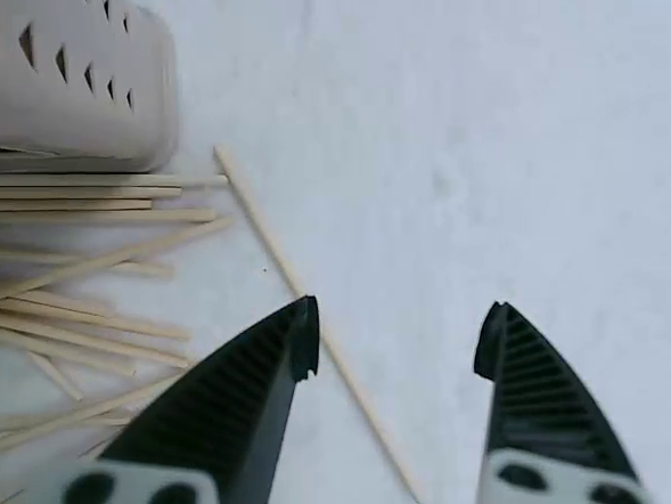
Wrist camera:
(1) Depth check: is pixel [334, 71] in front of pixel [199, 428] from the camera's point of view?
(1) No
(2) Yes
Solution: 1
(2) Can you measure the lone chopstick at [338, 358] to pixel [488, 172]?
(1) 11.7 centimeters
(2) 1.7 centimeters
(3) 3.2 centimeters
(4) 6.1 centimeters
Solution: 1
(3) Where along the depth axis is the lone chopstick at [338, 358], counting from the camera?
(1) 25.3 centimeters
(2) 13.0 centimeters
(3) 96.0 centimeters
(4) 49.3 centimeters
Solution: 1
